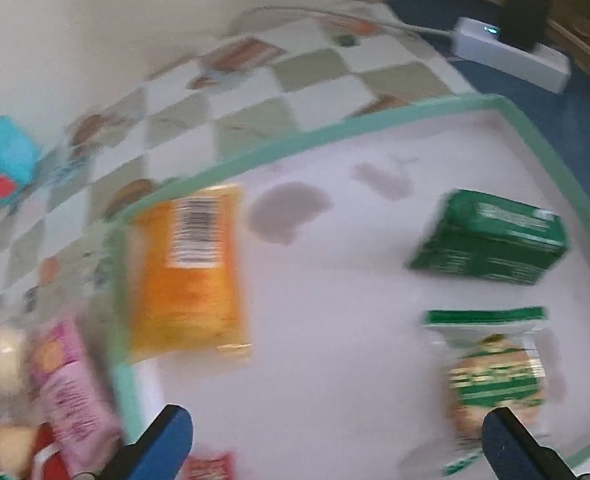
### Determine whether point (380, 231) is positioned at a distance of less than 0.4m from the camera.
yes

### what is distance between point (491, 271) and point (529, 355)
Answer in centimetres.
Close to 5.1cm.

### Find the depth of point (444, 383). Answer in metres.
Depth: 0.156m.

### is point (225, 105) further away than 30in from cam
no

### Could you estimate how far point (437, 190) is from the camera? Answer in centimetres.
Roughly 21.3cm.

